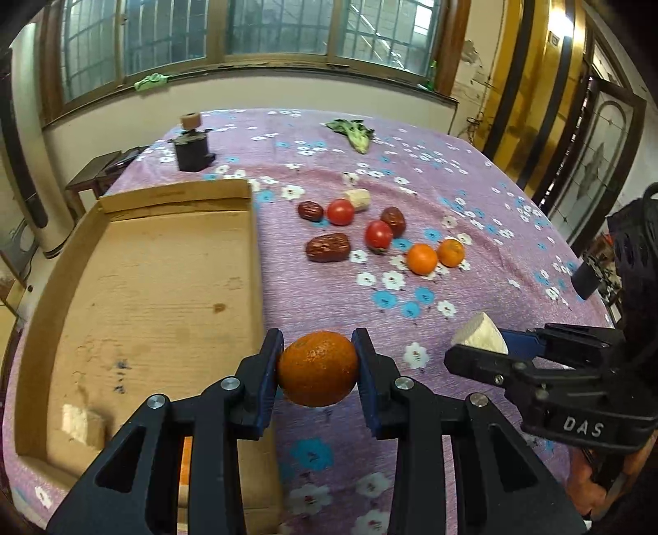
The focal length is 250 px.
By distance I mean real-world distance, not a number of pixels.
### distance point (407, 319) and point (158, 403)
19.4cm

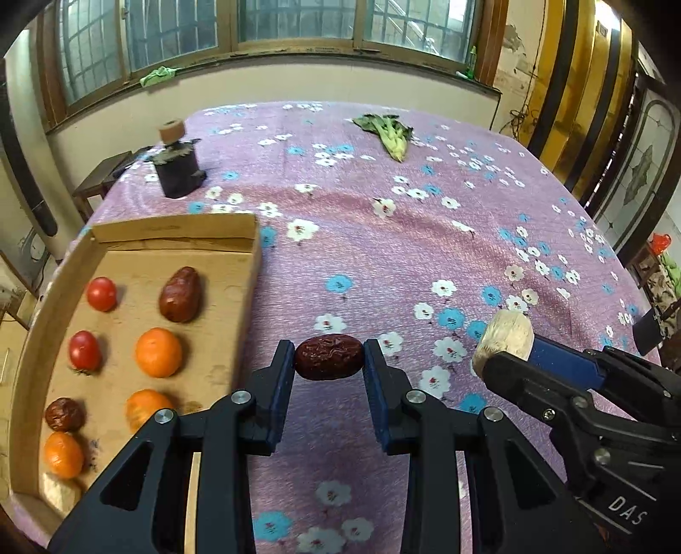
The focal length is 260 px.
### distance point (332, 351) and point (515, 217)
34.2cm

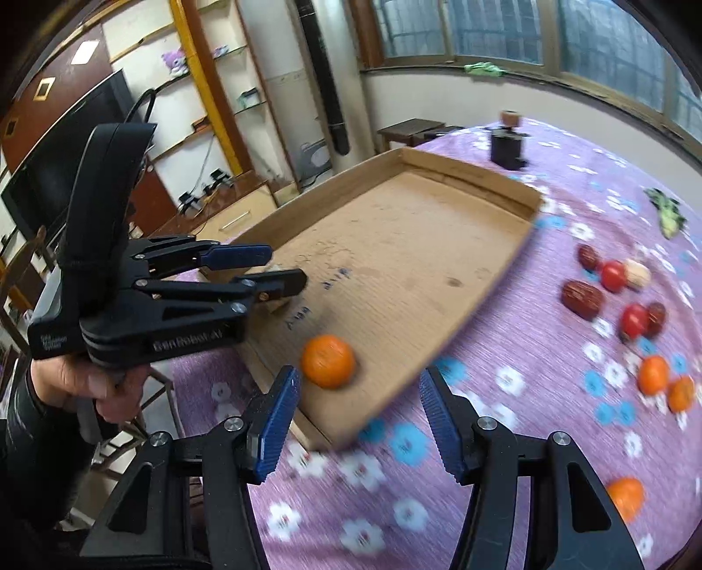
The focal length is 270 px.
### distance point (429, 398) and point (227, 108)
204.4cm

